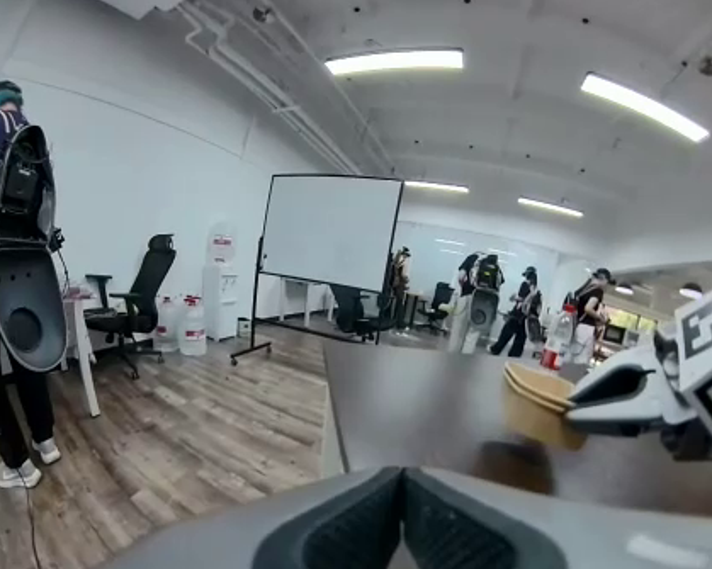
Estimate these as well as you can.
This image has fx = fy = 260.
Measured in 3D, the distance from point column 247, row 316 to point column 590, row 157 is 6.57 m.
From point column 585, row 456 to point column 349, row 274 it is 2.06 m.
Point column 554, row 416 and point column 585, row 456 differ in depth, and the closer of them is point column 554, row 416.
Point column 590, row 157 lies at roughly 3.56 m from the camera.
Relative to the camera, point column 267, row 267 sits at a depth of 2.51 m.
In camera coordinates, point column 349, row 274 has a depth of 2.22 m.
